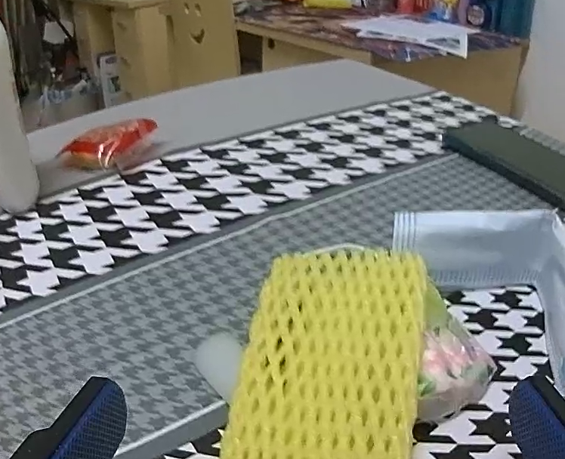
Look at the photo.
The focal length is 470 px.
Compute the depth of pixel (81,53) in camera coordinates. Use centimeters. Roughly 254.4 centimeters.
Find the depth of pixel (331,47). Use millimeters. Maybe 769 millimeters.
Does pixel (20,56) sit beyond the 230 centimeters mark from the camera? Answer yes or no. Yes
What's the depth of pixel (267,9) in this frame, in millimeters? Depth: 1068 millimeters.
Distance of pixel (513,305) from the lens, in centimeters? Somewhere near 22.6 centimeters.
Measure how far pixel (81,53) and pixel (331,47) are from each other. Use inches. Straight line: 92.6 inches.
